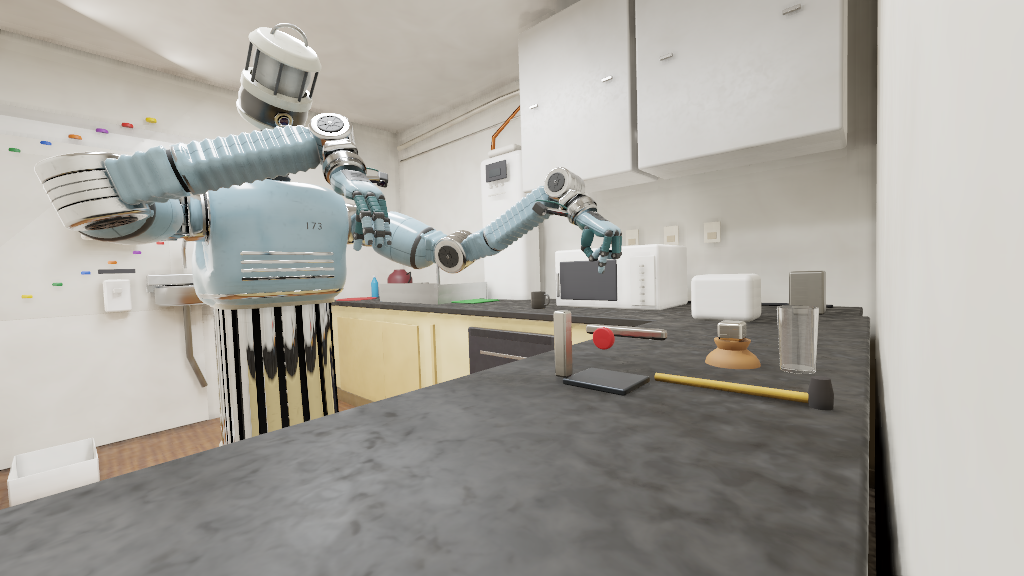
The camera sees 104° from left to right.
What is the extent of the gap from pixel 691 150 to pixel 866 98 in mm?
889

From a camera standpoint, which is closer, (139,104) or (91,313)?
(91,313)

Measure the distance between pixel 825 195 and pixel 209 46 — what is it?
12.710 ft

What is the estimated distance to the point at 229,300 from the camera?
86.1 centimetres

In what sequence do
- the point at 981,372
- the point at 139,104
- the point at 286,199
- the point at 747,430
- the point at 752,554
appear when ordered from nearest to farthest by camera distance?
the point at 981,372, the point at 752,554, the point at 747,430, the point at 286,199, the point at 139,104

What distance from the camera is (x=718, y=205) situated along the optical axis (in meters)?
2.379

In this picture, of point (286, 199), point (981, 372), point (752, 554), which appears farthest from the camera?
point (286, 199)

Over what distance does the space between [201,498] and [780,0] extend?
2327mm

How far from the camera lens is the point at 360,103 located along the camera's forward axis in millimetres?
3696

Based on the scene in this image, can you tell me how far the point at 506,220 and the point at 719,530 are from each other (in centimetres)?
70.4

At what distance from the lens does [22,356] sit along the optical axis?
2.497 meters

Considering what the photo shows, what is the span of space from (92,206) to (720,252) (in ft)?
8.460

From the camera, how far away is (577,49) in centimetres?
227.0

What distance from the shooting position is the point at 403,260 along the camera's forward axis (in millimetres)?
1031

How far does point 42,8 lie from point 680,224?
392.3 centimetres

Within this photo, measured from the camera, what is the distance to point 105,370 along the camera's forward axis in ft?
9.082

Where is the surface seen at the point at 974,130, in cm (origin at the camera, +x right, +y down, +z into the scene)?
(11.7, -4.0, 10.2)

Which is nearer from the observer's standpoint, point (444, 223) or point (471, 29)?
point (471, 29)

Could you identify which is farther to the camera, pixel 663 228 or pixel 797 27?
pixel 663 228

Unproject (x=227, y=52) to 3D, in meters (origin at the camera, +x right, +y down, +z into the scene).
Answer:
(-1.975, -1.635, 2.796)

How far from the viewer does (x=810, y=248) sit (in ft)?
6.889

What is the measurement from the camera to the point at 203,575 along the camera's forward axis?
306mm

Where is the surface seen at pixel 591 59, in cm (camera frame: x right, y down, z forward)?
(43.7, -125.7, 221.6)
